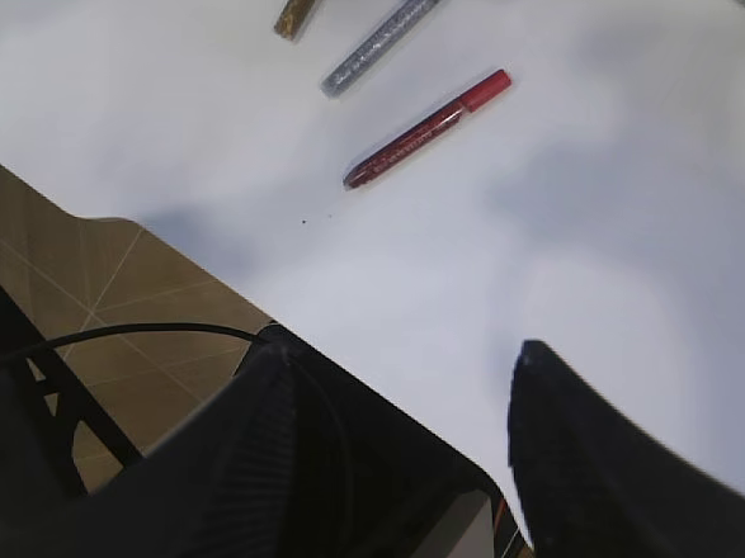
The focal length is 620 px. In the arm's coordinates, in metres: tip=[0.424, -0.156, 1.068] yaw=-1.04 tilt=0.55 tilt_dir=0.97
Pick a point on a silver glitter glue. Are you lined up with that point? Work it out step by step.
Silver glitter glue: pixel (421, 3)
Going straight down, the gripper lands at: (502, 298)
Offset right in the picture ≈ -0.052 m
Offset up in the picture ≈ 0.201 m
Picture right, in the arm's axes = (cos(yaw), sin(yaw)) = (cos(-1.04), sin(-1.04)) = (0.506, -0.862)
Picture up, in the arm's axes = (-sin(yaw), cos(yaw)) = (0.862, 0.506)
Move = offset right × picture right + offset up × picture up = -0.052 × (0.506, -0.862) + 0.201 × (0.862, 0.506) = (0.147, 0.147) m
New position = tip + move = (0.424, -0.156) + (0.147, 0.147) = (0.571, -0.009) m
Length of the move = √(0.147² + 0.147²) = 0.208 m
Lined up (within 0.02 m)? 0.208 ≥ 0.02, so no
